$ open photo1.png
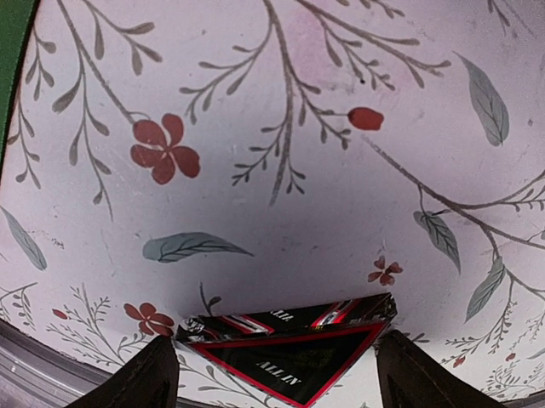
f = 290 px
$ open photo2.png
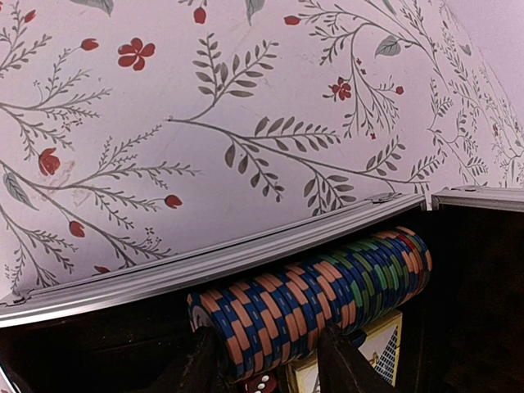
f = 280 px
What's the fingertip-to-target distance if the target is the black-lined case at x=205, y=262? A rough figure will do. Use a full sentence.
The black-lined case at x=205, y=262 is located 4 cm from the end effector's fingertips.
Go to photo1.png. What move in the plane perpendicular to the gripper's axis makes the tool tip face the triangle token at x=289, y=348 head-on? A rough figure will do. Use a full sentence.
Before approaching the triangle token at x=289, y=348, the arm must first move 0 cm to the right and 1 cm up.
